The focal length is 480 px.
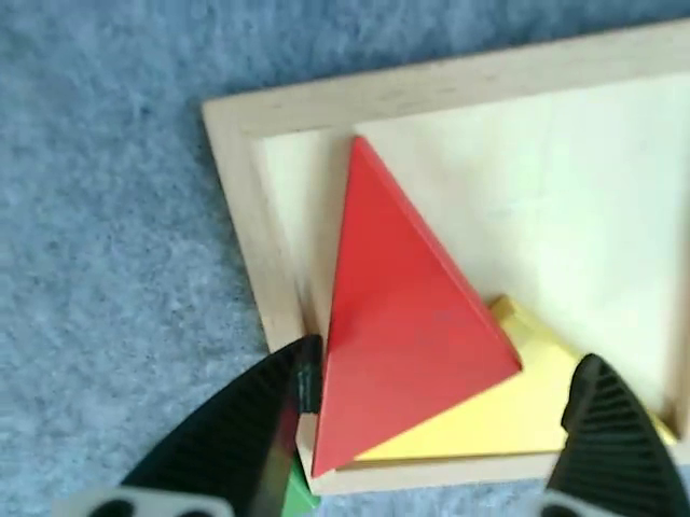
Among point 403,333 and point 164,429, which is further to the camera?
point 164,429

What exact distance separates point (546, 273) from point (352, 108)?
0.065 m

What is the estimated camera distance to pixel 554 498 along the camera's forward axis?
0.243ft

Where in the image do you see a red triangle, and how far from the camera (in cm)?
[399,324], 11.6 cm

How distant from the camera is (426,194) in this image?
0.384ft

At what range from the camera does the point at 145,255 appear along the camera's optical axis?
13.0cm

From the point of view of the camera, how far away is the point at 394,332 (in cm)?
11.7

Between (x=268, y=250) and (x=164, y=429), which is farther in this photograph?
(x=164, y=429)

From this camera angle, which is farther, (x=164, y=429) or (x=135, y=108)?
(x=164, y=429)

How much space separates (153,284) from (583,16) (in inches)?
4.81

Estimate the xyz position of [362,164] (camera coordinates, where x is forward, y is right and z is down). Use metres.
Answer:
(0.105, 0.001, -0.020)

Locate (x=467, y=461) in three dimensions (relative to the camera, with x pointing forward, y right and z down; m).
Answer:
(0.145, 0.033, 0.060)

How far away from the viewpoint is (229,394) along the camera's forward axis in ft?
0.316

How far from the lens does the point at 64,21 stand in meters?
0.105

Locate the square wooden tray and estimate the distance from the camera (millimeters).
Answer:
[243,226], 116 millimeters

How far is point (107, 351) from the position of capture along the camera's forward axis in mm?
142

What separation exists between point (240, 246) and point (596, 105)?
0.087 meters

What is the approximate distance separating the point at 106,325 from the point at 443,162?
0.340 ft

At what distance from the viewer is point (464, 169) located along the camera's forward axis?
114 mm
